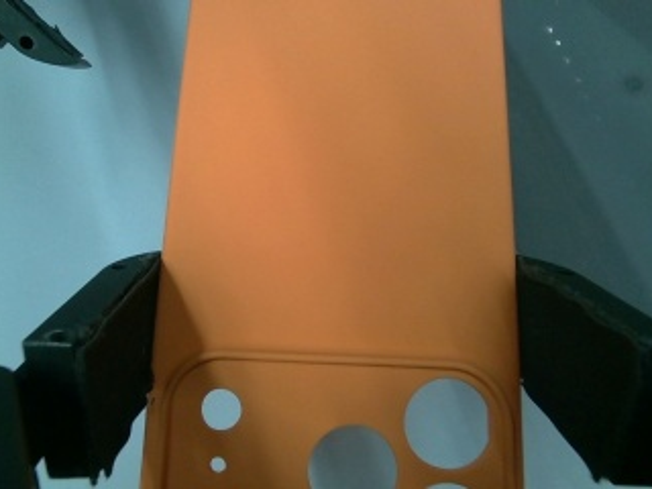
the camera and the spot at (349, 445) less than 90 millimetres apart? No
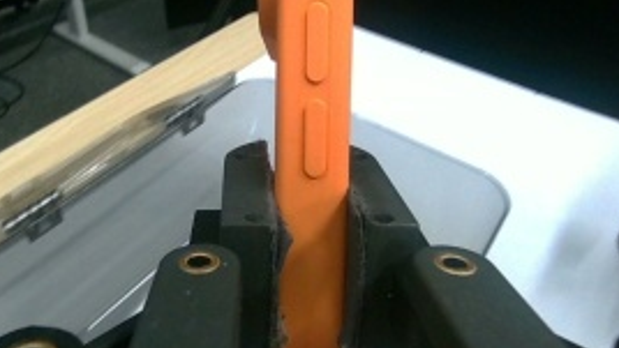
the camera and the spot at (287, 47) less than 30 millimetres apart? No
